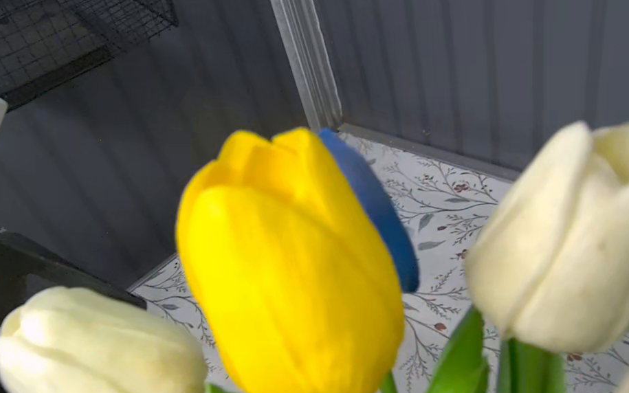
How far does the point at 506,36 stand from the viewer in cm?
50.1

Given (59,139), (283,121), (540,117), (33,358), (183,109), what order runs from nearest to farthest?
1. (33,358)
2. (540,117)
3. (59,139)
4. (183,109)
5. (283,121)

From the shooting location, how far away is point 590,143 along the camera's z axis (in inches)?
3.15

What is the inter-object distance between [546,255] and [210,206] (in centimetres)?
6.0

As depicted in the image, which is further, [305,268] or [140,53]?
[140,53]

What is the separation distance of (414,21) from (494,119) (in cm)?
14.9

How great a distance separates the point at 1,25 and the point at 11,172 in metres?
0.152

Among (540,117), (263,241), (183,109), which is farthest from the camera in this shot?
(183,109)

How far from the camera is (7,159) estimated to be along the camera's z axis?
1.834ft

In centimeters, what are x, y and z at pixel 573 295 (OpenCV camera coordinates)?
(4.7, 1.7, 8.1)

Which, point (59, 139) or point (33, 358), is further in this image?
point (59, 139)

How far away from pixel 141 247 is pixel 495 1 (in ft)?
1.778

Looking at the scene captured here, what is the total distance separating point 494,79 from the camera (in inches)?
21.07

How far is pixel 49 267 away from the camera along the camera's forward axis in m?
0.229

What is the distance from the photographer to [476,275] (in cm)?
9.6

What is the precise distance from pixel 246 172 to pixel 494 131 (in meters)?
0.550

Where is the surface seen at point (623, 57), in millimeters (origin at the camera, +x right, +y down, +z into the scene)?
(274, -113, 419)

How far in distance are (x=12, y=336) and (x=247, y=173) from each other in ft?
0.208

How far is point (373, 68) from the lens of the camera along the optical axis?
0.692 metres

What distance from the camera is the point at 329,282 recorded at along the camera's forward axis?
7.1cm

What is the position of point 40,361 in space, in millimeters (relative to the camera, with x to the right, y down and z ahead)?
(-55, 32, 92)

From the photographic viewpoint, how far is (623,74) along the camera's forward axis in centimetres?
42.5

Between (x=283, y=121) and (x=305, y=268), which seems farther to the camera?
(x=283, y=121)
